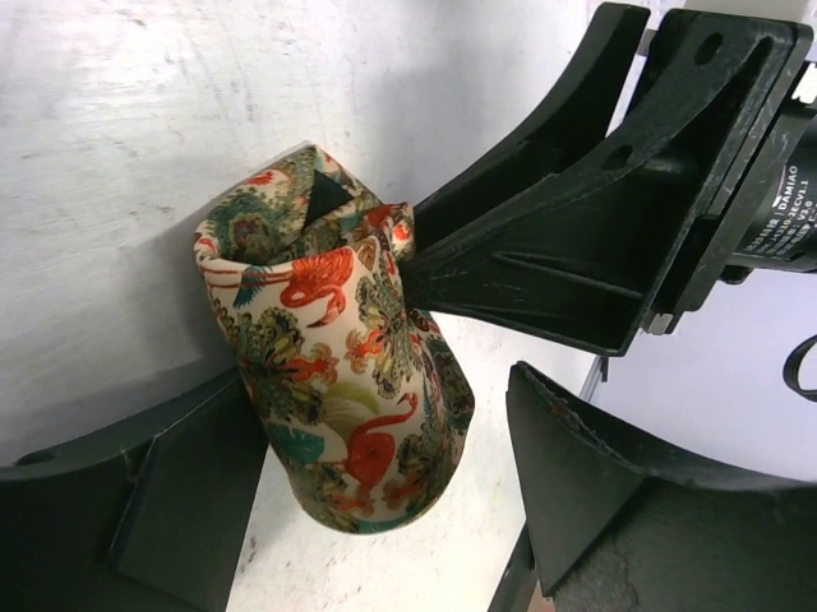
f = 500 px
The distance separating the patterned cloth at pixel [359, 388] from the fingertips is 0.036 m.
